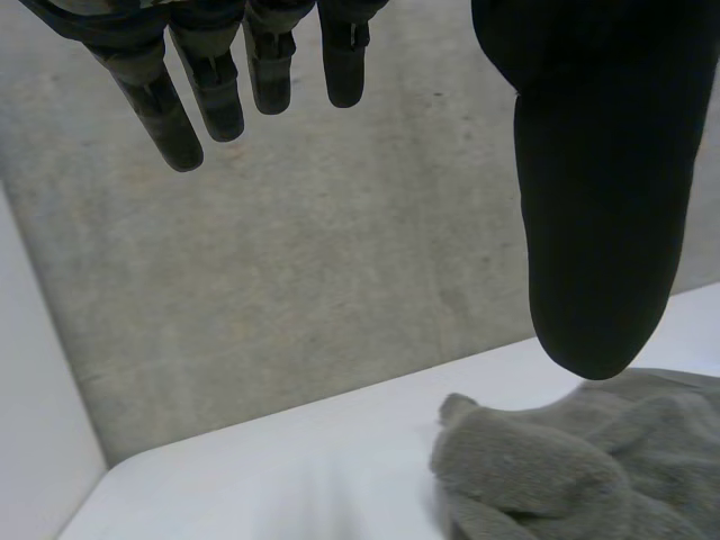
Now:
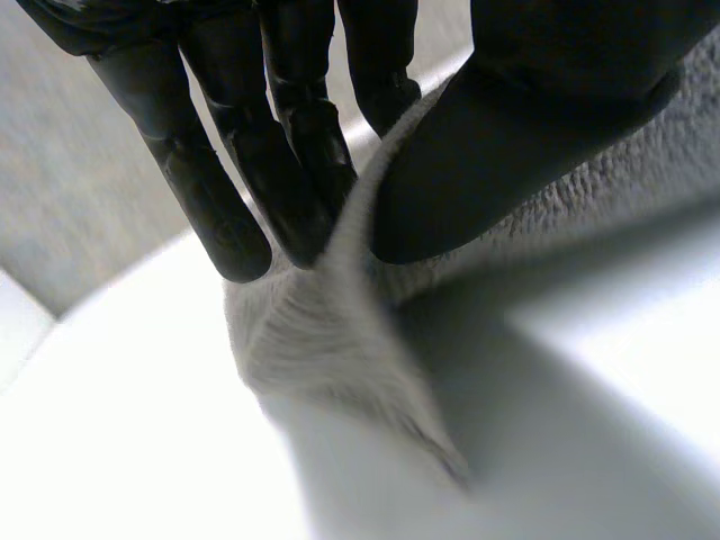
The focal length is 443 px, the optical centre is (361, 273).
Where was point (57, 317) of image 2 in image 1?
[110, 467]
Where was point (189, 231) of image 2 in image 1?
[244, 422]
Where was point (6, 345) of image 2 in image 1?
[61, 498]
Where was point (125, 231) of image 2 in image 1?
[193, 407]
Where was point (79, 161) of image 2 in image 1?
[182, 346]
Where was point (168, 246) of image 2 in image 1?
[221, 432]
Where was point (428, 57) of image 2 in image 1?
[490, 336]
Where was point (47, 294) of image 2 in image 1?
[110, 440]
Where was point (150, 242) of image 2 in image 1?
[208, 422]
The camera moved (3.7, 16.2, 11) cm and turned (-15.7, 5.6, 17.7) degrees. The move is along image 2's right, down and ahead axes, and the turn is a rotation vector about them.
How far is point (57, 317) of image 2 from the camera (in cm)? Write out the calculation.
In image 1: (110, 467)
Lens distortion: small
Corrected for the turn = (110, 467) rotated by (15.7, -5.6, -17.7) degrees = (130, 411)
Disparity in y = 411 - 317 = 94 px
Pixels from centre = 411 - 273 = 138 px
Depth = (focal length * move down - pixels from centre * move ahead) / disparity = (443 * 16.2 - 138 * 11) / 94 = (7176.6 - 1518) / 94 = 5658.6 / 94 = 60.2 cm
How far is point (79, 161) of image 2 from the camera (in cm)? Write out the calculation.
In image 1: (182, 346)
Lens distortion: small
Corrected for the turn = (182, 346) rotated by (15.7, -5.6, -17.7) degrees = (148, 285)
Disparity in y = 285 - 161 = 124 px
Pixels from centre = 285 - 273 = 12 px
Depth = (focal length * move down - pixels from centre * move ahead) / disparity = (443 * 16.2 - 12 * 11) / 124 = (7176.6 - 132) / 124 = 7044.6 / 124 = 56.8 cm
